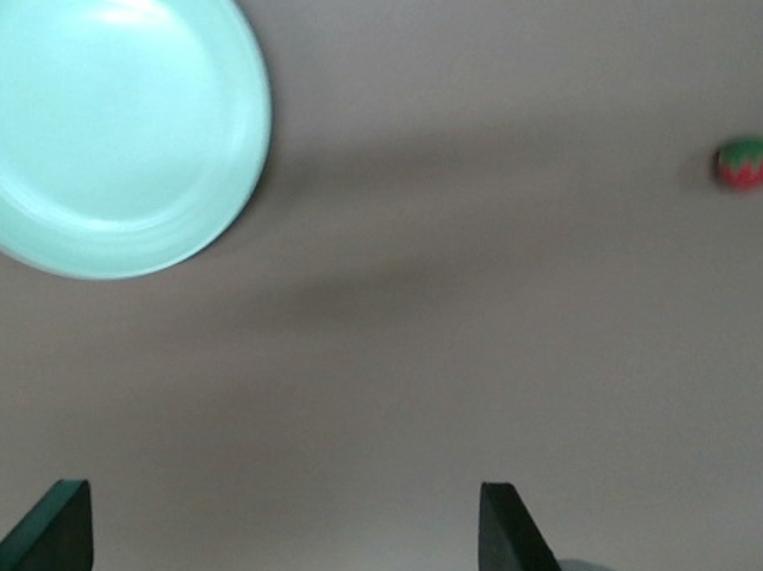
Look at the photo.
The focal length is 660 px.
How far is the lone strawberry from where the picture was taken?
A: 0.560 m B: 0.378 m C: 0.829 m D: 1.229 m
B
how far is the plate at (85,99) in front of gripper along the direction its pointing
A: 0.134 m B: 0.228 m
B
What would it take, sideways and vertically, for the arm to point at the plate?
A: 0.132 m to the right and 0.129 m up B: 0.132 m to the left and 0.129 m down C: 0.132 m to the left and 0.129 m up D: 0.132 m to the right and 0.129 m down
C
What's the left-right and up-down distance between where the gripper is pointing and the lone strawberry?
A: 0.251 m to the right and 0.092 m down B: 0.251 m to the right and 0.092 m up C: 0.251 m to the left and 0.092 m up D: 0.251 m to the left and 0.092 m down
B
